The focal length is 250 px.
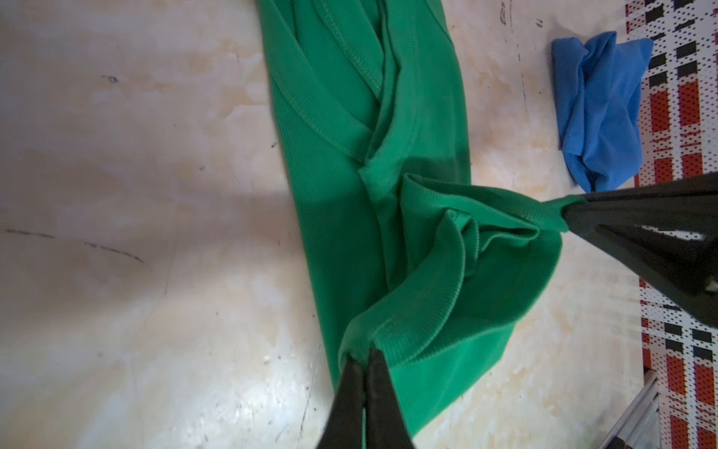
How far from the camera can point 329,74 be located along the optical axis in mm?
164

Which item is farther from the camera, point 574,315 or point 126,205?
point 574,315

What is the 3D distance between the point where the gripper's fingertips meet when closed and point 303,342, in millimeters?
83

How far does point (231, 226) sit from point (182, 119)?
0.190 ft

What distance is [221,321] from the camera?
0.465 ft

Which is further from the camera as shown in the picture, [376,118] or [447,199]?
[376,118]

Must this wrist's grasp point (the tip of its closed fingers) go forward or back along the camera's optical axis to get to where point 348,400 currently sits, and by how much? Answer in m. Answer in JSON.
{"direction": "back", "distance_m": 0.025}

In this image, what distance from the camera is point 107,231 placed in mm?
119

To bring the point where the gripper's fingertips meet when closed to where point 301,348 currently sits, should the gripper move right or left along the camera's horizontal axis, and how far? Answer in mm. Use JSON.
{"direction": "left", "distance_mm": 38}

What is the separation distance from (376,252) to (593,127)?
13.41 inches

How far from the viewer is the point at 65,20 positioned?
0.113 metres

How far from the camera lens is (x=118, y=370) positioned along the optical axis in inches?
4.76

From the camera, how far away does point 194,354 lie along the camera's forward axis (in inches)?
5.33

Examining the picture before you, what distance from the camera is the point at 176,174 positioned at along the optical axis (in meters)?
0.132

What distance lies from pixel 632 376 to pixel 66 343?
0.753 m

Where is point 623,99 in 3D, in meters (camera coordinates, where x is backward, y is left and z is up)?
(-0.344, -0.358, 0.157)

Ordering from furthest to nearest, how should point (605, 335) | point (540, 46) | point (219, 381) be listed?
point (605, 335), point (540, 46), point (219, 381)

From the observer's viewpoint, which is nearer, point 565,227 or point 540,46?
point 565,227

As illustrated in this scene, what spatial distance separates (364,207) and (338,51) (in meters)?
0.098

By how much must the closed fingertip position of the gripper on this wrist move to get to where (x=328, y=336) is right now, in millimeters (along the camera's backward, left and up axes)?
(-72, 22, -19)

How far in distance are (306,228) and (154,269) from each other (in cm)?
8.0

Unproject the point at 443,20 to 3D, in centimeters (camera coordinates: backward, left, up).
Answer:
(-20.2, -6.5, 15.1)

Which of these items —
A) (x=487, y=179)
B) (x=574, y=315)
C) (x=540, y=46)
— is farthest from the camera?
(x=574, y=315)

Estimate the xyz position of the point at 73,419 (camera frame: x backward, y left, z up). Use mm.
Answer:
(-114, 131, -83)

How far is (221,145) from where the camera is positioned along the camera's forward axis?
14.3 cm

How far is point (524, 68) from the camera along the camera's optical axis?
0.292 metres

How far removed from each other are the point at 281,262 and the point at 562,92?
1.247ft
